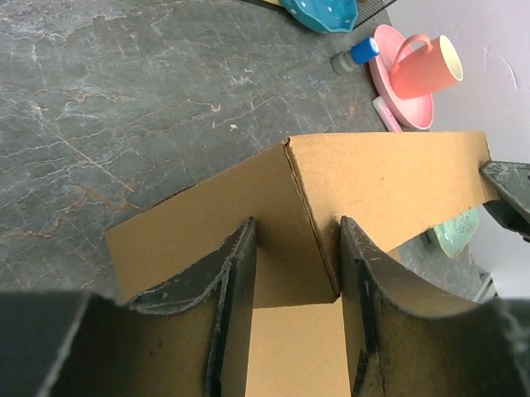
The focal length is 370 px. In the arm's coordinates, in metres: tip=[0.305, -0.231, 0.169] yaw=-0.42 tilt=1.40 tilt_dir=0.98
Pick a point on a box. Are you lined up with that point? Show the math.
Box: at (401, 183)
Going straight down, the gripper lands at: (298, 227)
Gap right in the picture: about 0.056 m
Gap up in the picture: about 0.033 m
Picture right, in the arm's axes = (cos(yaw), sin(yaw)) = (cos(-0.42), sin(-0.42)) = (0.913, -0.408)
Picture up, in the arm's axes = (-sin(yaw), cos(yaw)) = (0.408, 0.913)
Move = gap right * picture right + gap up * picture up = 0.056 * (0.913, -0.408) + 0.033 * (0.408, 0.913) = (0.065, 0.007) m
Goal = tip + move = (0.305, -0.231) + (0.065, 0.007) = (0.370, -0.224) m
Length of the move = sqrt(0.065^2 + 0.007^2) = 0.065 m
Lined up (within 0.02 m)? 0.065 >= 0.02, so no
